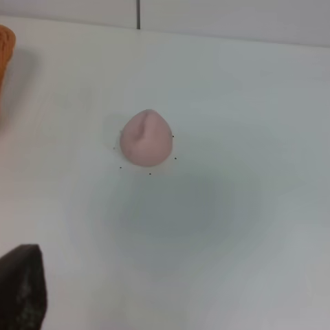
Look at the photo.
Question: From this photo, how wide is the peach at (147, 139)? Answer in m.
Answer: 0.064 metres wide.

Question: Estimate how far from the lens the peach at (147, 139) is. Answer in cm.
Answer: 46.1 centimetres, roughly.

